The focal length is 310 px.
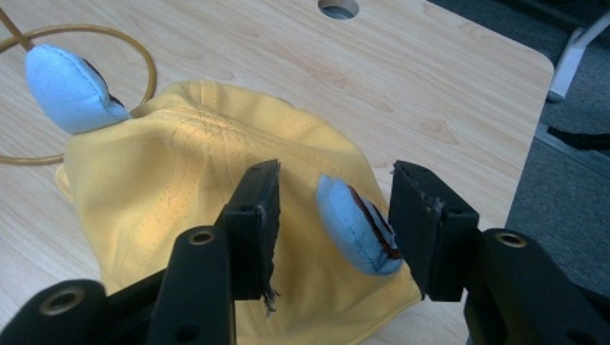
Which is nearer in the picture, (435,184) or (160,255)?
(435,184)

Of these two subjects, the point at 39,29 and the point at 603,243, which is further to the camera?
the point at 603,243

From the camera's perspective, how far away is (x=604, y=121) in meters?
1.19

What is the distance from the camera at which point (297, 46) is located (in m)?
0.33

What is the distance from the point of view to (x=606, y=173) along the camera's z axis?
1.07 metres

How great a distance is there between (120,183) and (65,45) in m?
0.26

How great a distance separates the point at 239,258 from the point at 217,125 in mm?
66

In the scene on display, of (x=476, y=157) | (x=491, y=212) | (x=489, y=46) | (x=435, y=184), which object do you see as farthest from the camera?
(x=489, y=46)

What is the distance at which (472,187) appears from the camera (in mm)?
272

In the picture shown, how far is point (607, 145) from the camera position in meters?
1.03

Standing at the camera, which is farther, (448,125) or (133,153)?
(448,125)

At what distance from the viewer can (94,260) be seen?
0.700 feet

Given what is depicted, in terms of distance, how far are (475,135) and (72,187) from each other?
0.32 m

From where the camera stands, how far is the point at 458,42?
36.3 centimetres

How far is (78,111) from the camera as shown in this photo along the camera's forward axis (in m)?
0.12

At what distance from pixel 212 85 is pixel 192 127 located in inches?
1.76

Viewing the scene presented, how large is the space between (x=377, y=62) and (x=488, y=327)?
311mm

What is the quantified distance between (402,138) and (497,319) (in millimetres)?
241

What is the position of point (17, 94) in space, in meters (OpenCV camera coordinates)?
(-0.249, -0.068, 0.270)

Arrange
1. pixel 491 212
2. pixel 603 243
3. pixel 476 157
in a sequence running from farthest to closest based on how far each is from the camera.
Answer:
pixel 603 243 > pixel 476 157 > pixel 491 212

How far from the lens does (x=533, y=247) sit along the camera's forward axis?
2.48 inches

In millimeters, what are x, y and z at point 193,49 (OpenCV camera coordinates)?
(-113, -124, 316)

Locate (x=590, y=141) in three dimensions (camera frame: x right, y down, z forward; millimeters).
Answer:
(971, -104, 1054)
